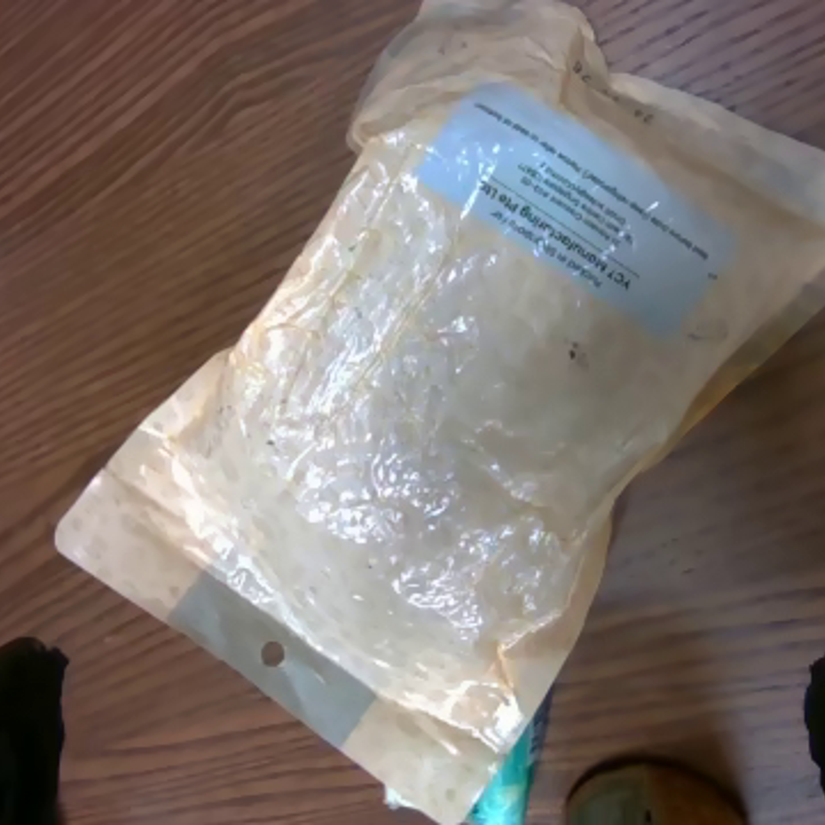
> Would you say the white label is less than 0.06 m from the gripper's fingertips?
no
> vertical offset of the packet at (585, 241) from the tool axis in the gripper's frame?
0.032 m up
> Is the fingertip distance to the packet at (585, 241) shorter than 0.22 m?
yes
